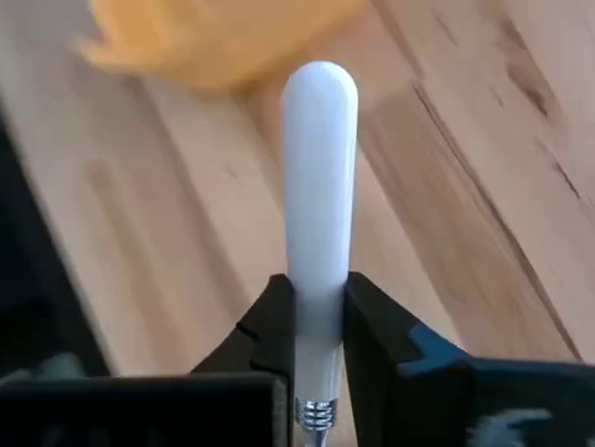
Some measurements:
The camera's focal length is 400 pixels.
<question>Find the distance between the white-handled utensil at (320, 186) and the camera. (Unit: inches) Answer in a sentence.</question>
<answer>By my estimate, the white-handled utensil at (320, 186) is 3.4 inches from the camera.</answer>
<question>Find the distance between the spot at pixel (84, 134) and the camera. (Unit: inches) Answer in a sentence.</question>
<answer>By my estimate, the spot at pixel (84, 134) is 9.2 inches from the camera.</answer>
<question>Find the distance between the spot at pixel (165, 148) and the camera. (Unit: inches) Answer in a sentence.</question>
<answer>By my estimate, the spot at pixel (165, 148) is 8.8 inches from the camera.</answer>
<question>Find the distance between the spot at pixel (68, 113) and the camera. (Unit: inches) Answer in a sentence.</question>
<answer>By my estimate, the spot at pixel (68, 113) is 9.3 inches from the camera.</answer>
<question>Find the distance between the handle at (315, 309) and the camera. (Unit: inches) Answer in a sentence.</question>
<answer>By my estimate, the handle at (315, 309) is 3.7 inches from the camera.</answer>
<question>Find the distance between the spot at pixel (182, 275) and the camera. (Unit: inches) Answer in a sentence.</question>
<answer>By my estimate, the spot at pixel (182, 275) is 8.8 inches from the camera.</answer>
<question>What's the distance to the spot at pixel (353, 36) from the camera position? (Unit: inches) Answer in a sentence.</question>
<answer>The camera's distance to the spot at pixel (353, 36) comes out to 8.1 inches.</answer>
